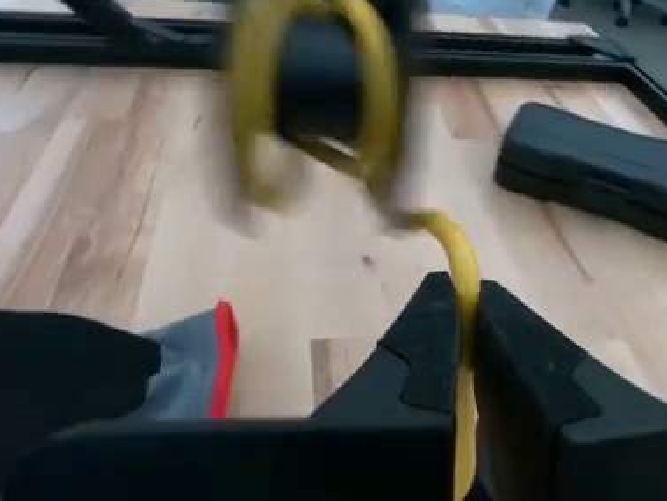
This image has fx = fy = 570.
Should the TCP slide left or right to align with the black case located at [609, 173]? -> Right
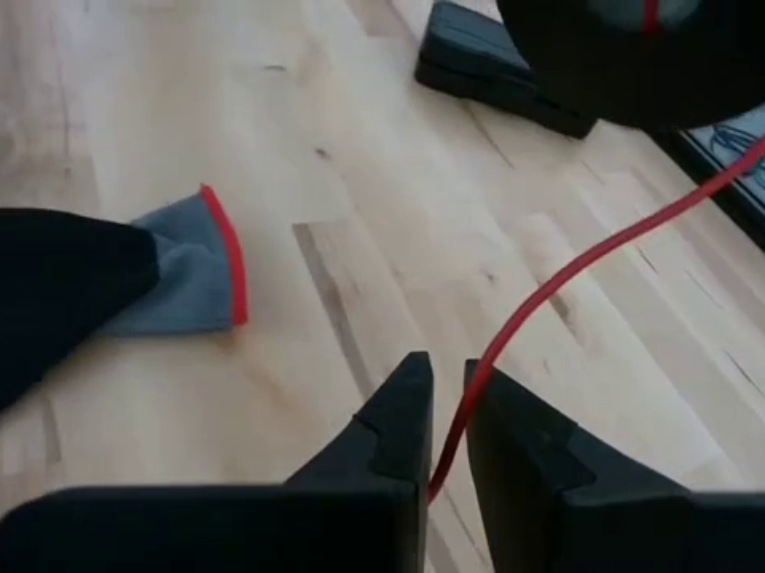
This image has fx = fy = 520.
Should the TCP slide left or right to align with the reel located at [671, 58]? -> Right
